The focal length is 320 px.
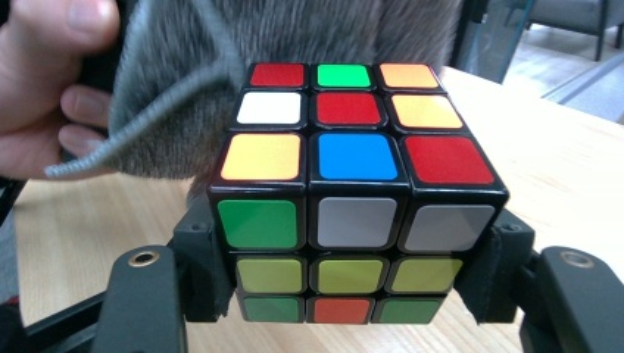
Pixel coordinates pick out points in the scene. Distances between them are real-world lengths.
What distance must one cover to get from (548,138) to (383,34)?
0.35 meters

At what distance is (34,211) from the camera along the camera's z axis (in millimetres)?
267

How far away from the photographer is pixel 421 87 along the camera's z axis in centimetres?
8.8

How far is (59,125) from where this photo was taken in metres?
0.17

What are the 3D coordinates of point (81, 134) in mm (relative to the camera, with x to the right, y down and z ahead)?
(-118, -21, 163)

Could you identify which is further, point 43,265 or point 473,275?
point 43,265

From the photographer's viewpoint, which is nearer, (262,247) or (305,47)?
(262,247)

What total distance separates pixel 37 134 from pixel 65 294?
4.32 inches

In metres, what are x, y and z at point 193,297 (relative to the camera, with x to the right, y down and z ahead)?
(-0.027, 0.028, 0.074)

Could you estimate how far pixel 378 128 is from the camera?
0.252 ft

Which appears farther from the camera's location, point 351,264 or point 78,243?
point 78,243

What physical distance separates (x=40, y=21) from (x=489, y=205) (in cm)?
16.1

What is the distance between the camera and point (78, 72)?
0.15m

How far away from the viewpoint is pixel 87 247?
0.24 metres

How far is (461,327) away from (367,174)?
0.18 meters

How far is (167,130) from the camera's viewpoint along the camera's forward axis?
12.3 centimetres

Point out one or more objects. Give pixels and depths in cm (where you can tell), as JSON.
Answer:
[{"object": "cloth", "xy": [293, 33]}, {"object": "cube", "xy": [352, 199], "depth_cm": 6.5}]

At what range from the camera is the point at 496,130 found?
1.238 feet
